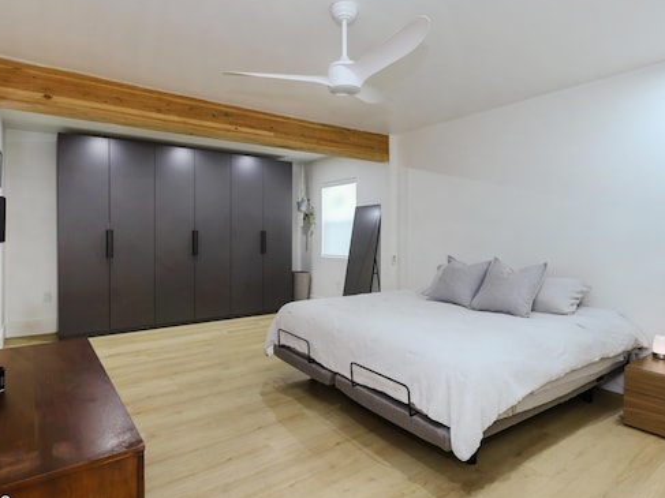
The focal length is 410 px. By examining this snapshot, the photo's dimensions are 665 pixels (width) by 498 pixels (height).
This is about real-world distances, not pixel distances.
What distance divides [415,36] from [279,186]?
469 centimetres

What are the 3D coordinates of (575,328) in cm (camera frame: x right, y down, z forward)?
(163, 53, 266)

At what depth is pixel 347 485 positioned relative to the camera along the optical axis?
2115 millimetres

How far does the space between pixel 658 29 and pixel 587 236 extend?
158 centimetres

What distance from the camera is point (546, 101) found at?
3.57 meters

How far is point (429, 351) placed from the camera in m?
2.19

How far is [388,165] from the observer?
526 centimetres

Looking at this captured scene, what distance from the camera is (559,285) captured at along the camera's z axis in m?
3.17

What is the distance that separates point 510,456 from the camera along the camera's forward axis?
92.2 inches

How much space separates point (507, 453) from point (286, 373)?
200cm

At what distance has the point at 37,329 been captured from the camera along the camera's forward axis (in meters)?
5.20

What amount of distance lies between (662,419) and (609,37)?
244 centimetres

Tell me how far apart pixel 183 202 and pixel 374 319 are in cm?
374

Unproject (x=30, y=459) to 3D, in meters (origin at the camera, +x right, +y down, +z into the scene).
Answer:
(-0.80, 0.55, 1.13)

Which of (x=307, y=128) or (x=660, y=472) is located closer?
(x=660, y=472)

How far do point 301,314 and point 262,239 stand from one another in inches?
124

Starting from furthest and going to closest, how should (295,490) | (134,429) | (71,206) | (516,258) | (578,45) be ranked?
(71,206), (516,258), (578,45), (295,490), (134,429)

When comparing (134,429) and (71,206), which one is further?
(71,206)

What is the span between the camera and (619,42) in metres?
2.55

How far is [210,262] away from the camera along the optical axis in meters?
5.79

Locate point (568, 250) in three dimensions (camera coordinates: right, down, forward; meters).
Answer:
(2.06, 0.01, 3.45)

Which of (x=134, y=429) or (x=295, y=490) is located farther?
(x=295, y=490)

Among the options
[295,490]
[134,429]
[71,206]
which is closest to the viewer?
[134,429]
